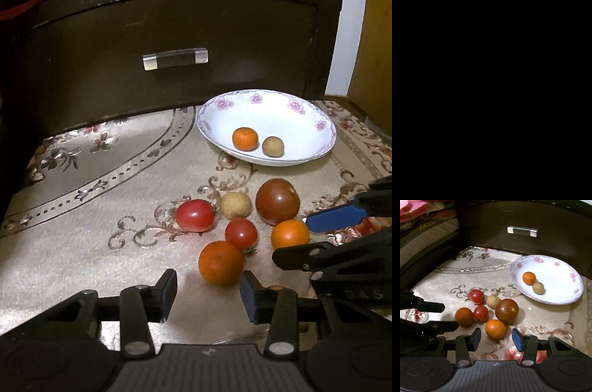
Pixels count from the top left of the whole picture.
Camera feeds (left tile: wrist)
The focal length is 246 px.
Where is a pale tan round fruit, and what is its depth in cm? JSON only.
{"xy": [235, 205], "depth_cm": 21.7}
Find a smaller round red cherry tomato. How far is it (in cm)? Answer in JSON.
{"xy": [240, 234], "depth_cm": 19.5}
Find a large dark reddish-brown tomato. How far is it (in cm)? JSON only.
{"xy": [278, 201], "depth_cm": 20.0}
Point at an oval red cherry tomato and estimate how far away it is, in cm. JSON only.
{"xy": [194, 215], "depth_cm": 20.9}
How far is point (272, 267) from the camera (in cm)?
19.8
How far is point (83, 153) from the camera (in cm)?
30.2
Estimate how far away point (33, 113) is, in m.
0.29
